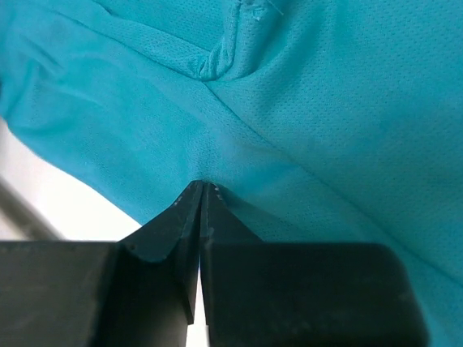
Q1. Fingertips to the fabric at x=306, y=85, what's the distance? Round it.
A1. 3 in, roughly.

